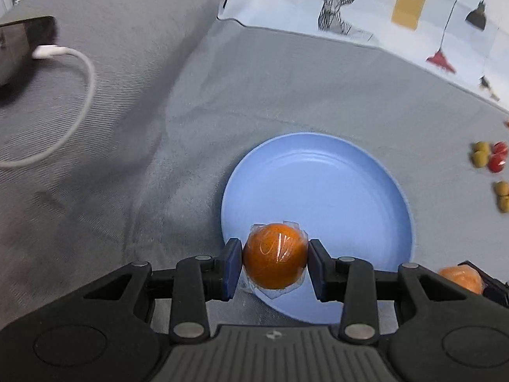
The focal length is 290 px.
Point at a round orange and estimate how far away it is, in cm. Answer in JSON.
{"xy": [276, 250], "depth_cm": 12.9}
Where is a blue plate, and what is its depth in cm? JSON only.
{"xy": [315, 181], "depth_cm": 30.9}
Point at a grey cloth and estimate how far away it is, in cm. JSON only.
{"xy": [194, 89], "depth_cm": 34.6}
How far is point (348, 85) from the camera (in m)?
0.412
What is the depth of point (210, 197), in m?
0.276
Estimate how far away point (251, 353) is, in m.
0.053
